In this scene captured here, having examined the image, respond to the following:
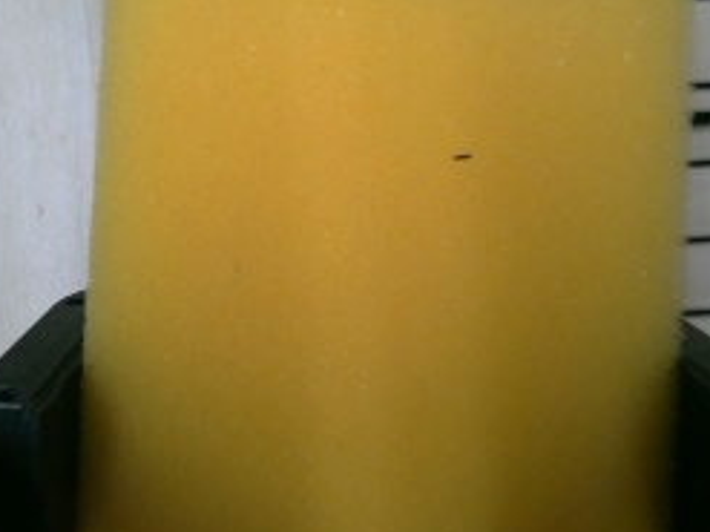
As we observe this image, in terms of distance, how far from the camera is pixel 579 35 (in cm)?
6.5

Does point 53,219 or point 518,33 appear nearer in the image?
point 518,33

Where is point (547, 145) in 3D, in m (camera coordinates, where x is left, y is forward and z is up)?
(-0.019, 0.064, 0.012)

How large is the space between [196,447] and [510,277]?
0.119ft

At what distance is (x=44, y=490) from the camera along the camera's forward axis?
0.06 metres

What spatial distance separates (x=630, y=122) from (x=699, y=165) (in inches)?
5.78

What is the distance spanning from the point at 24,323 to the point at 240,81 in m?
0.14

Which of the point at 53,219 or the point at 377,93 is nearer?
the point at 377,93

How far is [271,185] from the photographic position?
6.1 cm

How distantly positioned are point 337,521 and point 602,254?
3.8 centimetres

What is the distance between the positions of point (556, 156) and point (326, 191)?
2.3cm

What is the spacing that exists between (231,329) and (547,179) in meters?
0.04

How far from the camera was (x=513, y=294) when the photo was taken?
65 millimetres

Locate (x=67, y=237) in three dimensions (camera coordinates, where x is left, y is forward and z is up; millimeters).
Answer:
(84, 174, 8)

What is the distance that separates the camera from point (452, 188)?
0.06m

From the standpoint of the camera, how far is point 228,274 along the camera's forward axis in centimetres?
6.2

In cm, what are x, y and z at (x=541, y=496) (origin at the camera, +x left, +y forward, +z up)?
(-1.9, 6.6, -2.4)

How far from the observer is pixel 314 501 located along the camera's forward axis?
0.209ft

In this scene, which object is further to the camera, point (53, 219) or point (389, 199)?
point (53, 219)

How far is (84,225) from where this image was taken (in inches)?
6.87

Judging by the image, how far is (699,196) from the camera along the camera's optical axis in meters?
0.19
